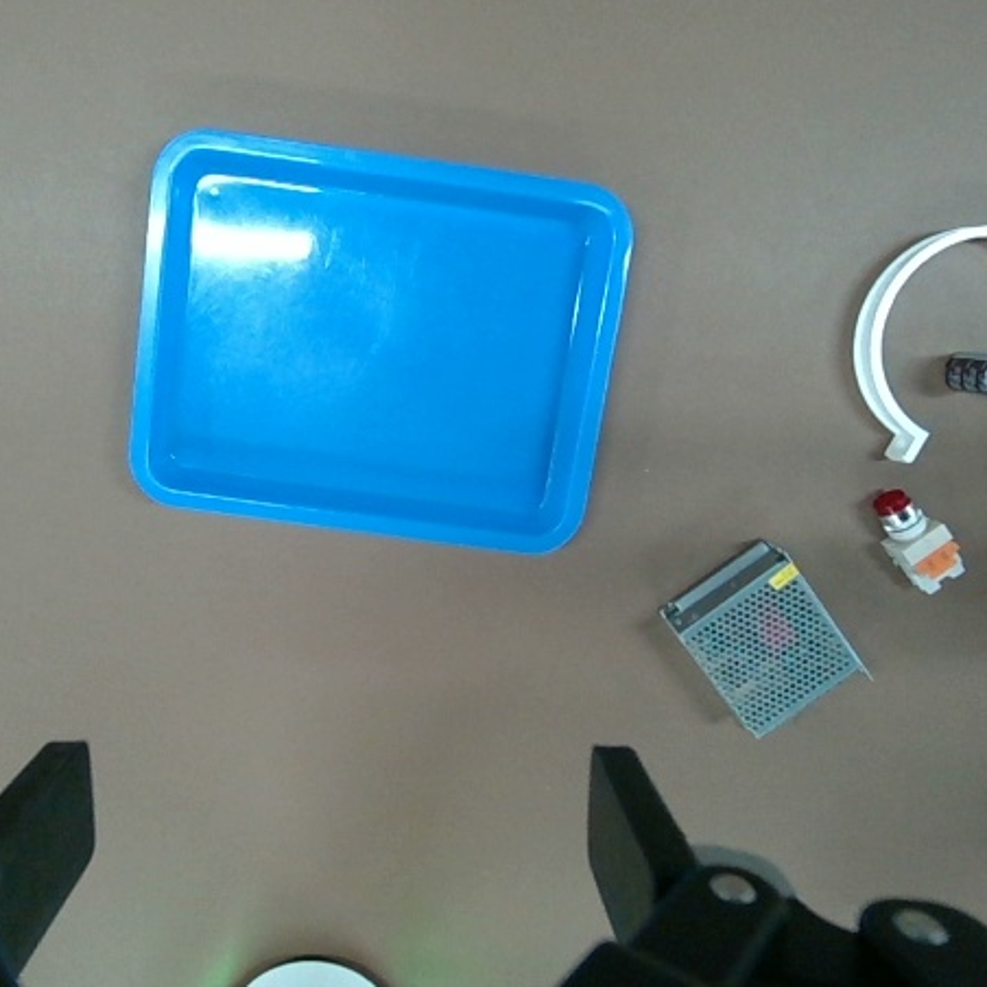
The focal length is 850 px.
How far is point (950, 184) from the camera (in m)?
0.610
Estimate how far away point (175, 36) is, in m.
0.586
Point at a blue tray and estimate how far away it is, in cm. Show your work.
Pixel: (378, 333)
Endpoints: (142, 311), (607, 373)
Span in pixels = sqrt((607 - 142)^2 + (373 - 311)^2) = 469 px
Actual span ≈ 33.2 cm
Distance = focal length * actual span / span in pixels = 850 * 33.2 / 469 = 60.2 cm
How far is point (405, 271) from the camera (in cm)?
61.7
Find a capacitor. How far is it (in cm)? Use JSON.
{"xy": [977, 374], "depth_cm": 59.7}
